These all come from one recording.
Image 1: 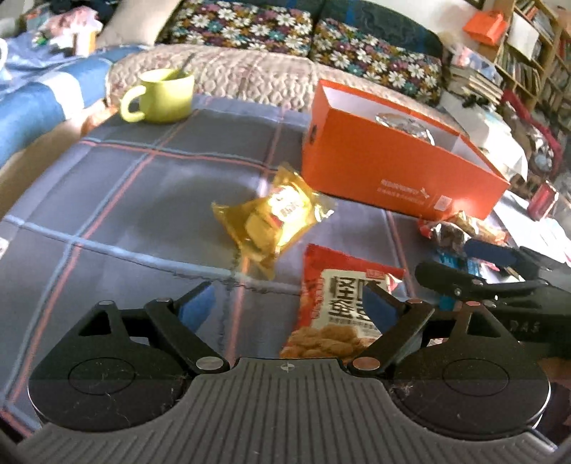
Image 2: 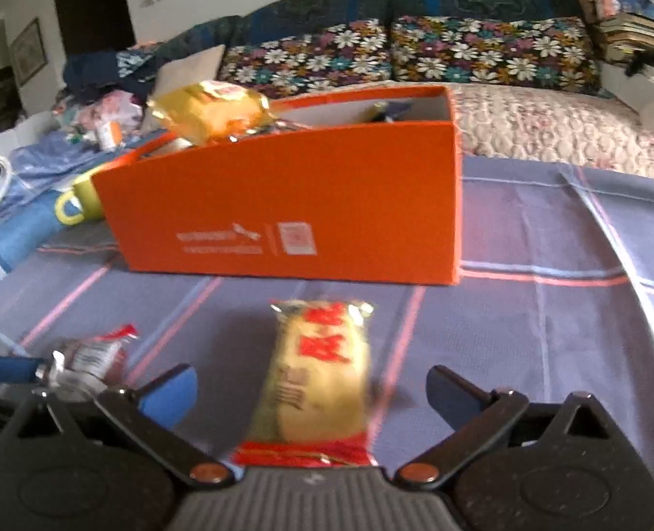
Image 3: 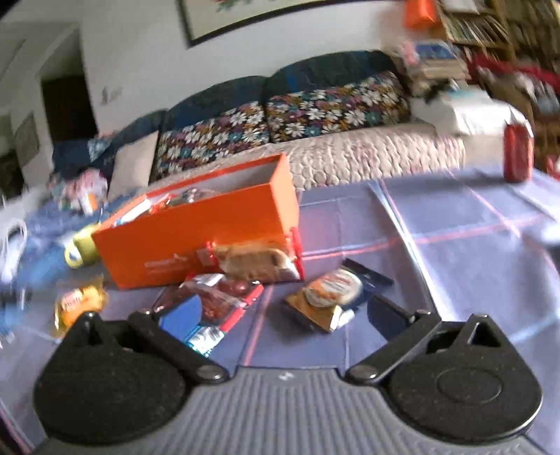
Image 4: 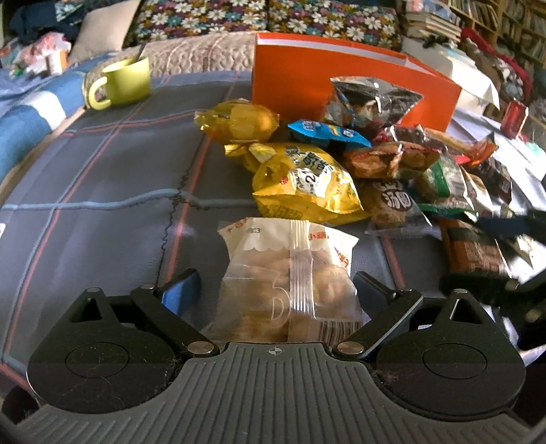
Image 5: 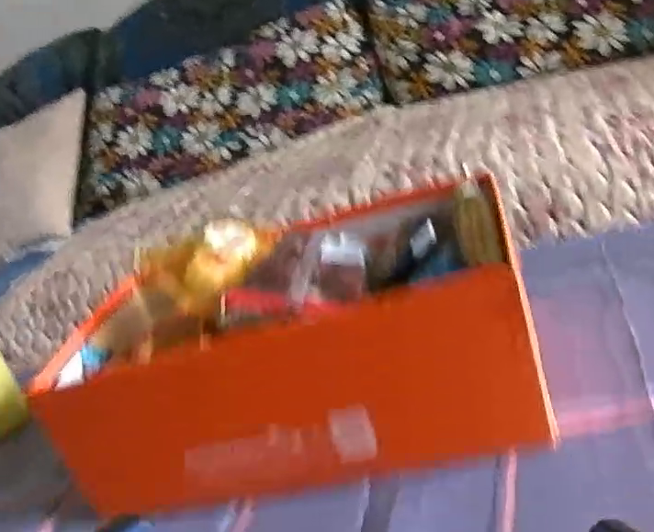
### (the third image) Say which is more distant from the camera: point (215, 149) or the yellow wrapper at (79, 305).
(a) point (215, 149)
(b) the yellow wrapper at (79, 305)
a

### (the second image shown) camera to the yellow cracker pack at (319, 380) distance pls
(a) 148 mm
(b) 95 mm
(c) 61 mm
a

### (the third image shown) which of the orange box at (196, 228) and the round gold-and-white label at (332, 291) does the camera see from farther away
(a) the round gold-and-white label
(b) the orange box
b

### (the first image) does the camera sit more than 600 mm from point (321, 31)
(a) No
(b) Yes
b

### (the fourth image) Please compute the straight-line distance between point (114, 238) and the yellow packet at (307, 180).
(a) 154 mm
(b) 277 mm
a

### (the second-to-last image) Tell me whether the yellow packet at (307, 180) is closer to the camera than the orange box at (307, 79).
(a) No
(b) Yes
b

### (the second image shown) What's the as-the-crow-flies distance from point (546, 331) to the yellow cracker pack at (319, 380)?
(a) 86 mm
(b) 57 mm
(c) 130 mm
c

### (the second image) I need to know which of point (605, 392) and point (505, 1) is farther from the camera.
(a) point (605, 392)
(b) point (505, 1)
b

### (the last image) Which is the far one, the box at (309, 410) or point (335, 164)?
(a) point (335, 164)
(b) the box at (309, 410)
a

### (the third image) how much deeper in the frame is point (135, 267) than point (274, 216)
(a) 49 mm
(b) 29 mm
a

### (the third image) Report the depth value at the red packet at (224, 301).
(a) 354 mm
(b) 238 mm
b

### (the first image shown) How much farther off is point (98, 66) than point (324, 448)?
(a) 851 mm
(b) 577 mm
b

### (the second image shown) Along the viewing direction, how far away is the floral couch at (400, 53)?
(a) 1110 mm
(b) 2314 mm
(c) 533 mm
a

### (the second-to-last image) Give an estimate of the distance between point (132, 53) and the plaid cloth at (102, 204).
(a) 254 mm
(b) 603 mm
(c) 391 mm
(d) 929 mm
d

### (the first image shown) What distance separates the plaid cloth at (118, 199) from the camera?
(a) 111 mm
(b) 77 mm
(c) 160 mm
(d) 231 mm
d

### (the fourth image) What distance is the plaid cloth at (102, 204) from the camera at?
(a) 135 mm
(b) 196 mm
b

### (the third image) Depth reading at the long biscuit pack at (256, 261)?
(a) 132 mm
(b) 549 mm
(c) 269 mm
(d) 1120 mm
c

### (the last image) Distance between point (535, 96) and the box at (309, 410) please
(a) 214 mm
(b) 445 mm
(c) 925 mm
c

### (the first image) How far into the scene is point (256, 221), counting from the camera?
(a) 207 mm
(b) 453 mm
a

